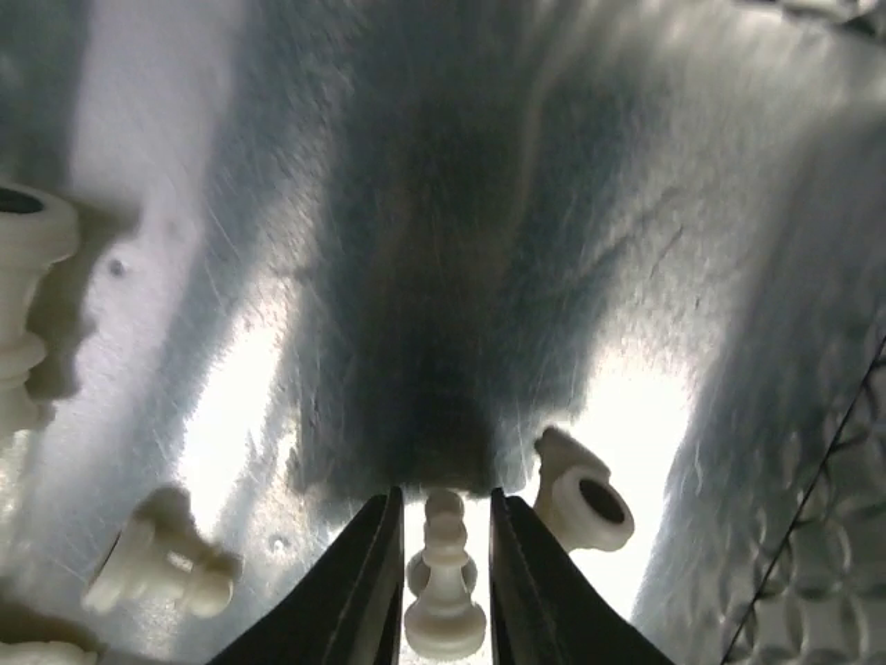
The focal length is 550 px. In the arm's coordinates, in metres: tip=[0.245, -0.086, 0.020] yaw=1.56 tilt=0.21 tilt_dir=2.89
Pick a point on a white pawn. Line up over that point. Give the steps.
White pawn: pixel (140, 568)
Where the gripper would land: (446, 499)
Gap right in the picture ≈ -0.063 m
Gap up in the picture ≈ -0.017 m
Picture right, in the arm's axes = (cos(yaw), sin(yaw)) = (cos(1.56), sin(1.56)) = (0.011, 1.000)
Picture up, in the arm's axes = (-sin(yaw), cos(yaw)) = (-1.000, 0.011)
Move = gap right · picture right + gap up · picture up = -0.063 · (0.011, 1.000) + (-0.017) · (-1.000, 0.011) = (0.016, -0.063) m
New position = tip + move = (0.245, -0.086) + (0.016, -0.063) = (0.261, -0.149) m
Length of the move = √(0.016² + (-0.063)²) = 0.065 m
Lined up to begin with (within 0.02 m)? 0.065 ≥ 0.02, so no
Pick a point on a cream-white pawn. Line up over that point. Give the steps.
Cream-white pawn: pixel (579, 506)
Where the gripper would land: (446, 499)
Gap right in the picture ≈ 0.023 m
Gap up in the picture ≈ 0.003 m
Picture right, in the arm's axes = (cos(yaw), sin(yaw)) = (cos(1.56), sin(1.56)) = (0.011, 1.000)
Picture up, in the arm's axes = (-sin(yaw), cos(yaw)) = (-1.000, 0.011)
Move = gap right · picture right + gap up · picture up = 0.023 · (0.011, 1.000) + 0.003 · (-1.000, 0.011) = (-0.003, 0.023) m
New position = tip + move = (0.245, -0.086) + (-0.003, 0.023) = (0.242, -0.063) m
Length of the move = √((-0.003)² + 0.023²) = 0.023 m
Lined up to begin with (within 0.02 m)? 0.023 ≥ 0.02, so no
